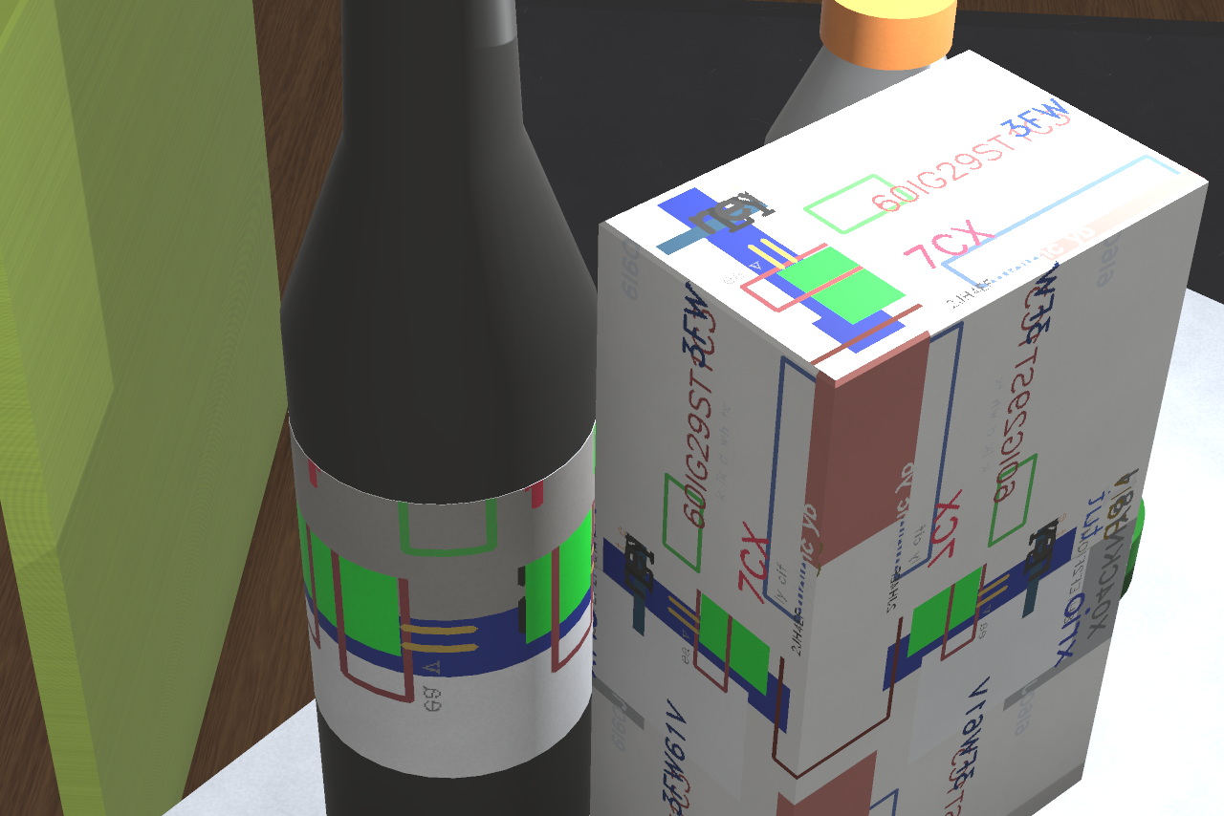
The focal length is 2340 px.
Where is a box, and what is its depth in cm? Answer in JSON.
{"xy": [878, 455], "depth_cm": 40.0}
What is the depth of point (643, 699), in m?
0.475
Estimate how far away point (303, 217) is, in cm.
321.7
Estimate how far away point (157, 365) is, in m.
2.195
